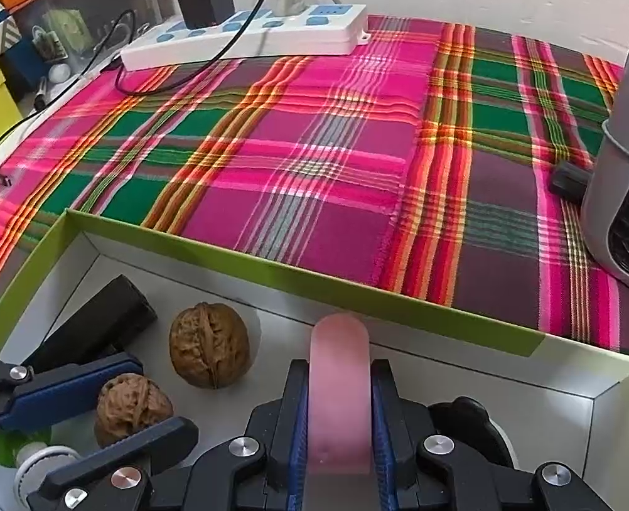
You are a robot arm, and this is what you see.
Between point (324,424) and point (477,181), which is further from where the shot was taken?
point (477,181)
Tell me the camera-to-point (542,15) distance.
0.297 m
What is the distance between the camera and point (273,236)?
0.172 m
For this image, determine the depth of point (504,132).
0.201 m
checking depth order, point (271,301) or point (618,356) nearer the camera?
point (618,356)
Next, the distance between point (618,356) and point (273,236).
0.143 m
